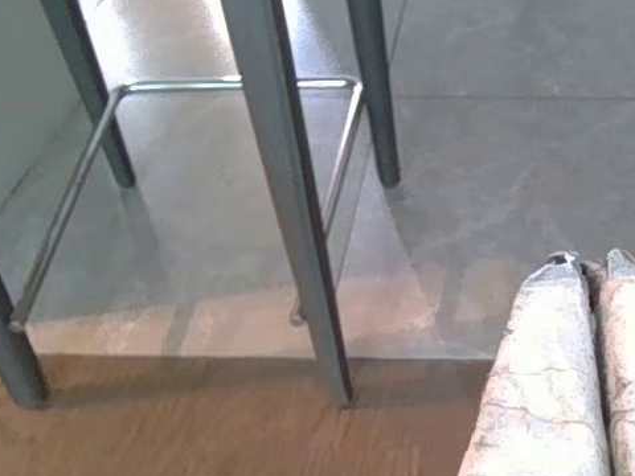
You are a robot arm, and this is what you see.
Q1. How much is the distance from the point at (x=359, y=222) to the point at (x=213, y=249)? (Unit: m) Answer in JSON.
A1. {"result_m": 0.193}

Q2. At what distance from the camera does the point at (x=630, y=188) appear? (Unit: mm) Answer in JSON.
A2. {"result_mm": 1173}

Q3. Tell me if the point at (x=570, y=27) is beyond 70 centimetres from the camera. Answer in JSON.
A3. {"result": true}

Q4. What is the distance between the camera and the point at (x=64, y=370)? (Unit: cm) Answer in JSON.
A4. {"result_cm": 105.3}

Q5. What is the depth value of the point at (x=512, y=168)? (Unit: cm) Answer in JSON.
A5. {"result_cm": 124.5}

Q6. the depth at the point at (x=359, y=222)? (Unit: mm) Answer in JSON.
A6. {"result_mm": 1194}

